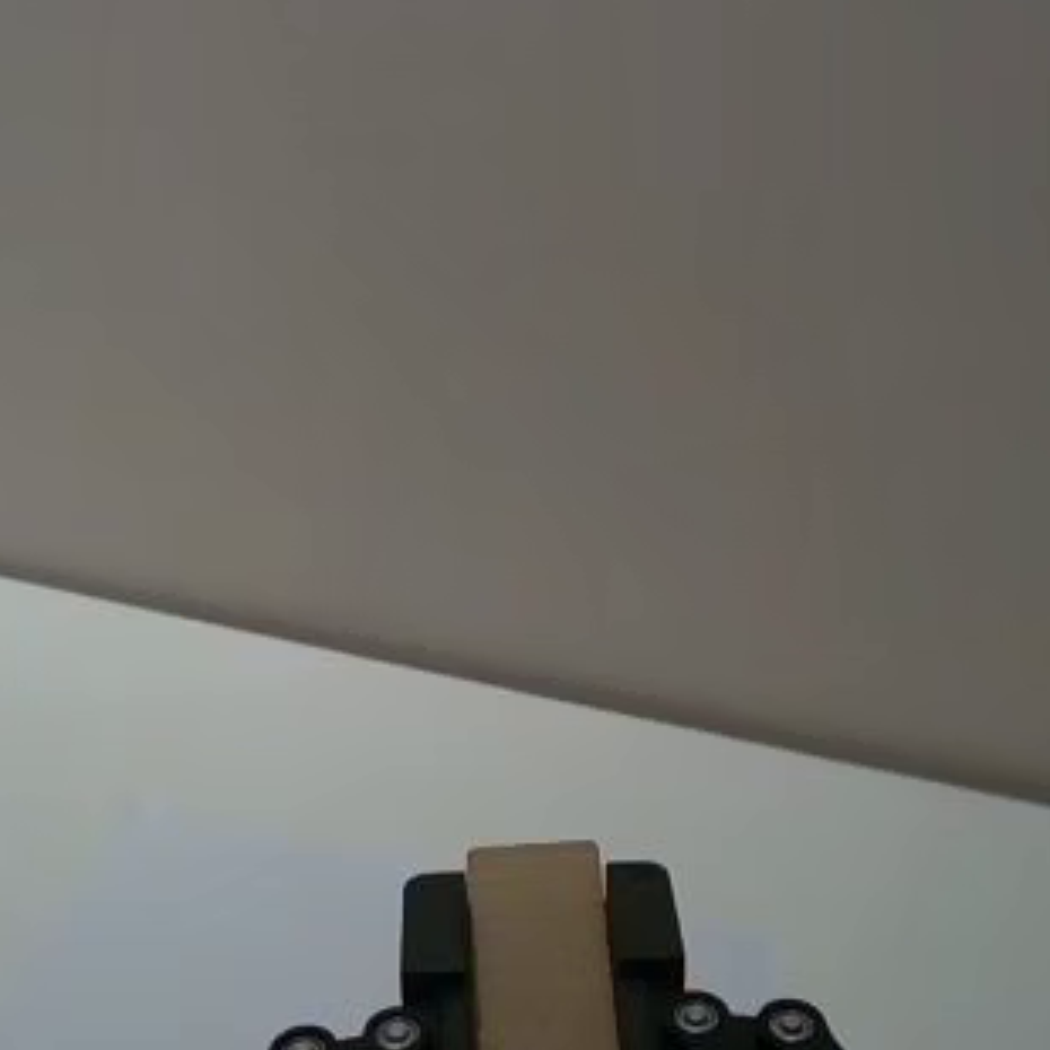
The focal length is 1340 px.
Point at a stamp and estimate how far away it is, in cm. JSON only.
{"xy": [540, 1000], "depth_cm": 15.4}
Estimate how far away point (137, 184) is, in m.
0.436
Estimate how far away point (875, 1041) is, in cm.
36.2
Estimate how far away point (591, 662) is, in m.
0.477
